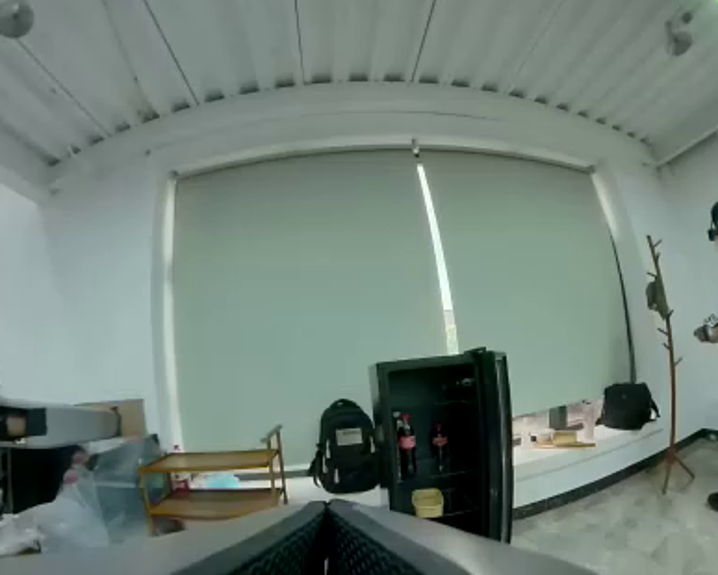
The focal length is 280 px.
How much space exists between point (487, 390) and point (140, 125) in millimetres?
2727

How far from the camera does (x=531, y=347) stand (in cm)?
175.6

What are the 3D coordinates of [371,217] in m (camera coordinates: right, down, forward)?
(0.087, -0.461, 1.887)

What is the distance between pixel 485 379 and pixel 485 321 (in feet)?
3.164

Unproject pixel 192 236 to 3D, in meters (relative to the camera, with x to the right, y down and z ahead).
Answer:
(-1.112, -0.390, 1.739)

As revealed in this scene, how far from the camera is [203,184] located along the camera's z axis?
1.864 meters

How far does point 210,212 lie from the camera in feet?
5.910

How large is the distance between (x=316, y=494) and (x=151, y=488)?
887 mm

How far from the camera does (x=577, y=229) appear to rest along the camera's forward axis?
2111 mm

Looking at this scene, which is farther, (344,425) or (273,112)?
(273,112)

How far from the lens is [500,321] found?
1.776 meters

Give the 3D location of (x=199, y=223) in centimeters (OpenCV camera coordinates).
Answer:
(-107.0, -48.0, 177.1)

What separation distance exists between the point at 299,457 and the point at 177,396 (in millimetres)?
863

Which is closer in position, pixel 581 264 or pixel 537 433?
pixel 537 433

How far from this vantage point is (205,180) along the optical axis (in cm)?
187.4

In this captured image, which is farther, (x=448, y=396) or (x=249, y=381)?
(x=249, y=381)

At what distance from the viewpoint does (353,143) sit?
199.9 centimetres

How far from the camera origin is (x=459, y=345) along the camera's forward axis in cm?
169.7

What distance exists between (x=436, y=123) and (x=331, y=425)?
7.124ft

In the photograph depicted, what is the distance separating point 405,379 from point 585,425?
4.998ft

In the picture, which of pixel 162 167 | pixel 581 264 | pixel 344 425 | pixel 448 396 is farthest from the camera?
pixel 581 264

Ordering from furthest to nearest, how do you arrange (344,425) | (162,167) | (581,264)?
(581,264)
(162,167)
(344,425)

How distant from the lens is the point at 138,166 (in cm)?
166.5
